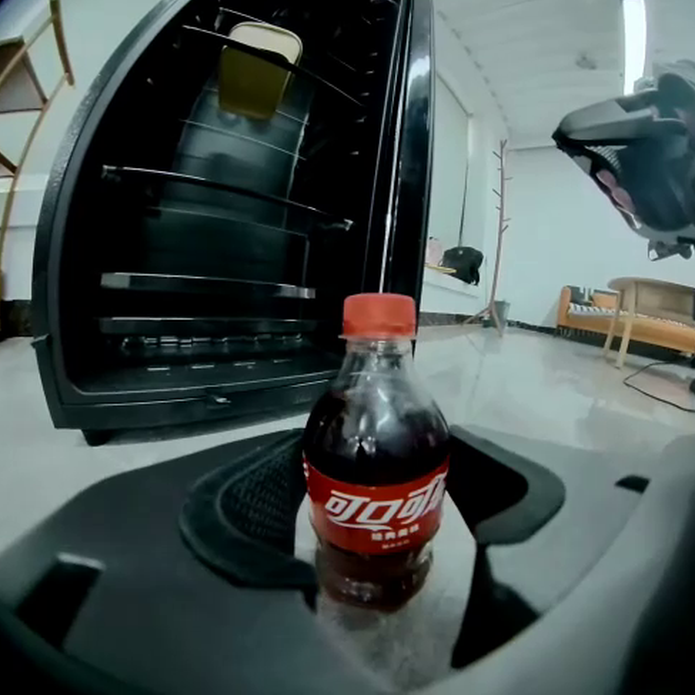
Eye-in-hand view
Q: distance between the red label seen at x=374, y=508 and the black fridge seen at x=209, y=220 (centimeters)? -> 41.9
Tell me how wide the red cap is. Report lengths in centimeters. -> 2.2
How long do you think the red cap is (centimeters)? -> 3.6
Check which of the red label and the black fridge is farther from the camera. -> black fridge
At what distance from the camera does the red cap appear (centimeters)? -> 10.3
